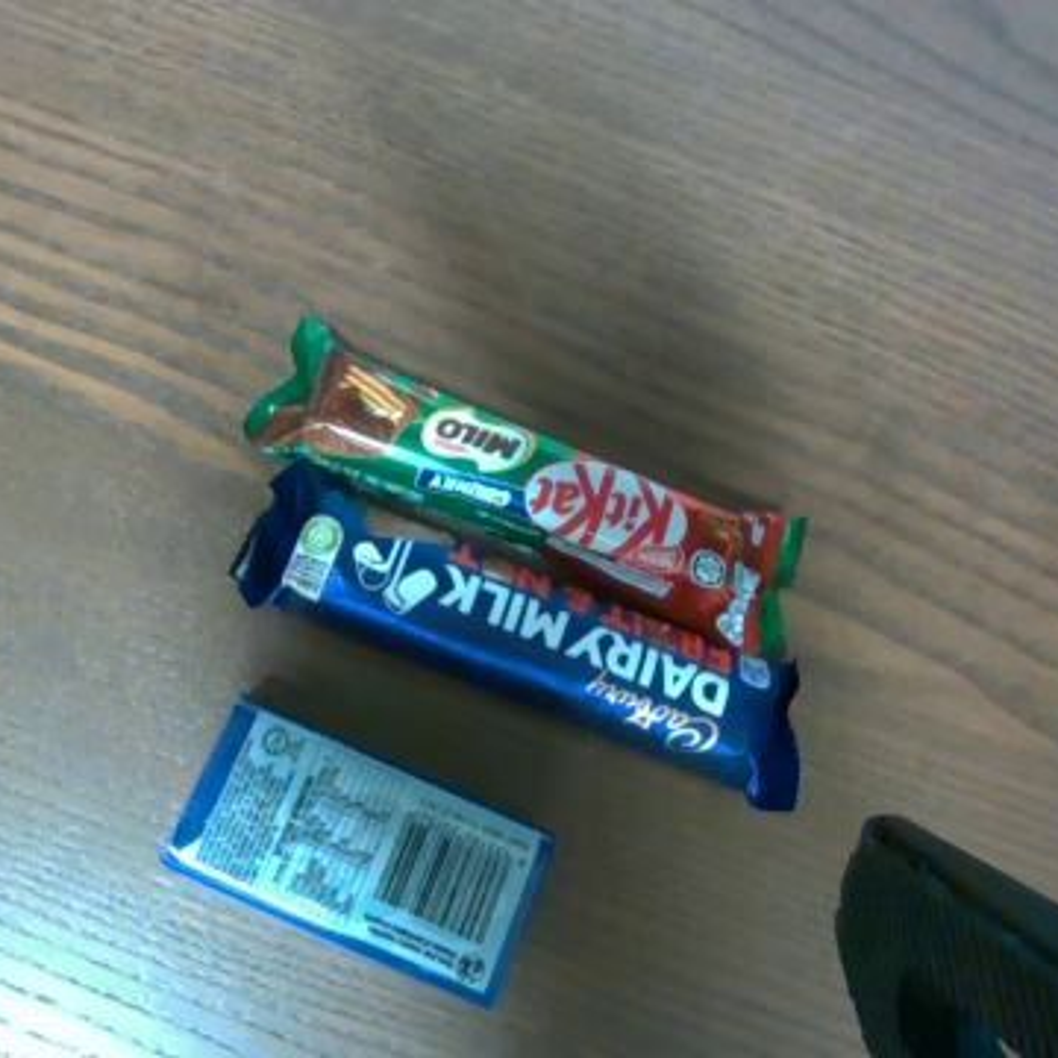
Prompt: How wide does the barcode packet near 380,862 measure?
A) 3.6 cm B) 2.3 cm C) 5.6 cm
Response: A)

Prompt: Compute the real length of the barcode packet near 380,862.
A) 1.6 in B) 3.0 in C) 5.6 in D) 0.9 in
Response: B)

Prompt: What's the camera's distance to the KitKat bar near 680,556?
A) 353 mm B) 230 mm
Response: B)

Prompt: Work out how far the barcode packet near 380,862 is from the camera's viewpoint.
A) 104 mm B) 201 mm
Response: B)

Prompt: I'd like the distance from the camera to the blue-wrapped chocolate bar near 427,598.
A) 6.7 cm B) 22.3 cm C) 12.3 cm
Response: B)

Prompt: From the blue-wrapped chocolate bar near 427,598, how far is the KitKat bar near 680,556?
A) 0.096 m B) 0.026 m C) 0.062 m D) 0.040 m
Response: C)

